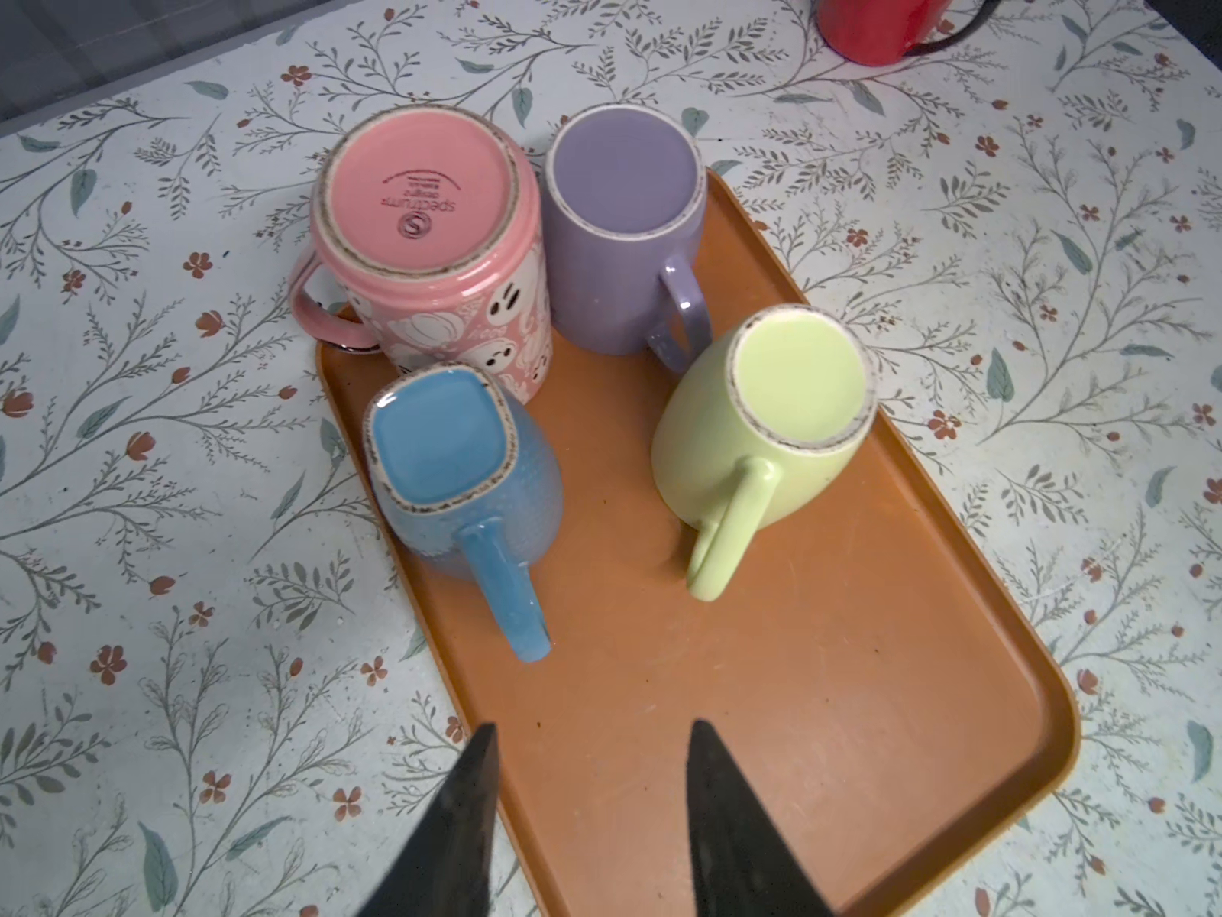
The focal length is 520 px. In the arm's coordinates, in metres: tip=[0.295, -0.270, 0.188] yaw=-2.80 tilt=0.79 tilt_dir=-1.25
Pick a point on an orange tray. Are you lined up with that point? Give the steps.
Orange tray: pixel (874, 679)
Spot straight below the gripper: (578, 685)
Error right in the picture ≈ 0.151 m
Error up in the picture ≈ 0.000 m
Picture right, in the arm's axes = (cos(yaw), sin(yaw)) = (cos(-2.80), sin(-2.80)) = (-0.942, -0.335)
Picture up, in the arm's axes = (-sin(yaw), cos(yaw)) = (0.335, -0.942)
Move = error right * picture right + error up * picture up = 0.151 * (-0.942, -0.335) + 0.000 * (0.335, -0.942) = (-0.142, -0.051) m
Goal = tip + move = (0.295, -0.270) + (-0.142, -0.051) = (0.153, -0.321) m
Length of the move = sqrt((-0.142)^2 + (-0.051)^2) = 0.151 m
Lined up (within 0.02 m)? 0.151 >= 0.02, so no
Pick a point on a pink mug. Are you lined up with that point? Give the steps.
Pink mug: pixel (425, 199)
Spot straight below the gripper: (578, 685)
Error right in the picture ≈ -0.059 m
Error up in the picture ≈ 0.168 m
Picture right, in the arm's axes = (cos(yaw), sin(yaw)) = (cos(-2.80), sin(-2.80)) = (-0.942, -0.335)
Picture up, in the arm's axes = (-sin(yaw), cos(yaw)) = (0.335, -0.942)
Move = error right * picture right + error up * picture up = -0.059 * (-0.942, -0.335) + 0.168 * (0.335, -0.942) = (0.112, -0.138) m
Goal = tip + move = (0.295, -0.270) + (0.112, -0.138) = (0.407, -0.408) m
Length of the move = sqrt(0.112^2 + (-0.138)^2) = 0.178 m
Lined up (within 0.02 m)? 0.178 >= 0.02, so no
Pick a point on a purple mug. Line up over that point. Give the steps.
Purple mug: pixel (624, 163)
Spot straight below the gripper: (578, 685)
Error right in the picture ≈ 0.021 m
Error up in the picture ≈ 0.213 m
Picture right, in the arm's axes = (cos(yaw), sin(yaw)) = (cos(-2.80), sin(-2.80)) = (-0.942, -0.335)
Picture up, in the arm's axes = (-sin(yaw), cos(yaw)) = (0.335, -0.942)
Move = error right * picture right + error up * picture up = 0.021 * (-0.942, -0.335) + 0.213 * (0.335, -0.942) = (0.052, -0.208) m
Goal = tip + move = (0.295, -0.270) + (0.052, -0.208) = (0.347, -0.478) m
Length of the move = sqrt(0.052^2 + (-0.208)^2) = 0.214 m
Lined up already (within 0.02 m)? 0.214 >= 0.02, so no
